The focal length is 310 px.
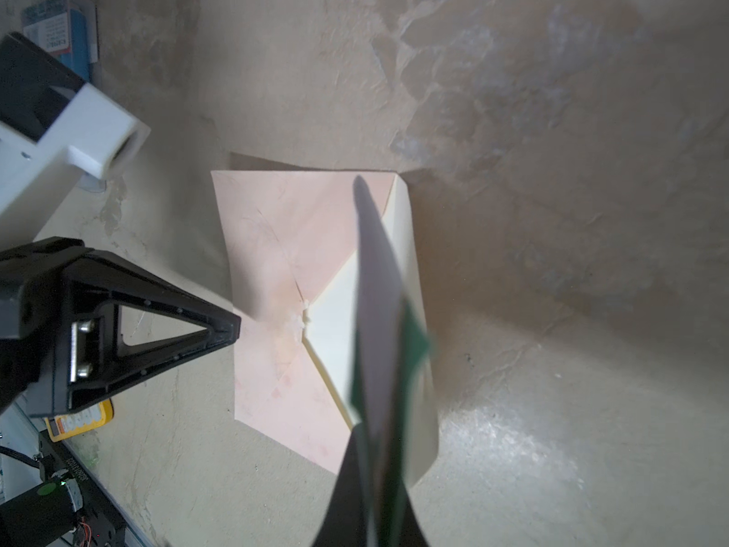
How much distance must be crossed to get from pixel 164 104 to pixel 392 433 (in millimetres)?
247

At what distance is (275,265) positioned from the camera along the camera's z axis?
0.186 meters

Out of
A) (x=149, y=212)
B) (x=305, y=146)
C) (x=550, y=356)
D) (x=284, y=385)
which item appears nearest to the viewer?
(x=550, y=356)

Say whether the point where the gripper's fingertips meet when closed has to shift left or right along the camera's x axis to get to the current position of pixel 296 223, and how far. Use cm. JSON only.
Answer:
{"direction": "left", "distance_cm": 3.8}

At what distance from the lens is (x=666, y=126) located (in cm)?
9.7

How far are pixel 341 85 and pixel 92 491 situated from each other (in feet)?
1.604

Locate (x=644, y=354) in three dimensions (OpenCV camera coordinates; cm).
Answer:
(9.9, 2.7, 10.7)

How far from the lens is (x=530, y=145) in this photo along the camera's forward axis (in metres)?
0.115

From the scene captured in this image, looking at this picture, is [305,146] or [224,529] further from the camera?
[224,529]

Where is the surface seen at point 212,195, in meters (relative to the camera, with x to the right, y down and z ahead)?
(-0.101, -0.048, 0.205)

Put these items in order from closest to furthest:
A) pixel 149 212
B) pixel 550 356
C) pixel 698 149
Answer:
pixel 698 149
pixel 550 356
pixel 149 212

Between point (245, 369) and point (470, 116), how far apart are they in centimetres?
19.5

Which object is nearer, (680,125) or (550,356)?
(680,125)

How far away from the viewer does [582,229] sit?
0.364ft

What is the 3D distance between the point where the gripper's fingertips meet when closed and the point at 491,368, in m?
0.068

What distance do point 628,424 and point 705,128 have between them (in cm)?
9.6

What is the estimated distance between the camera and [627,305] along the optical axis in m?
0.108

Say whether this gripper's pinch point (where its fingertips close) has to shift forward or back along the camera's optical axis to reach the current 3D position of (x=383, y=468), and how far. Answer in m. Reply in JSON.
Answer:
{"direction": "back", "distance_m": 0.021}

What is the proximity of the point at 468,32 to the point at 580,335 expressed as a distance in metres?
0.119

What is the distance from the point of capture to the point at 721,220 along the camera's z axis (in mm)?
94

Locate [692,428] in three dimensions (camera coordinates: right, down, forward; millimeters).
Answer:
(112, 50, 104)

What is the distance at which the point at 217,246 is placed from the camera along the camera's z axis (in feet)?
0.685

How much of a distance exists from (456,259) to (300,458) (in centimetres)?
15.5

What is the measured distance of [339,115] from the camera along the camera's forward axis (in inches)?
5.98

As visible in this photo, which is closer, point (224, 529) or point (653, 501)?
point (653, 501)

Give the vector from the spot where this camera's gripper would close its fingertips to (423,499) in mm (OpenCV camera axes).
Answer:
(30, 59, 63)

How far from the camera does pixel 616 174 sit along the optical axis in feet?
0.342
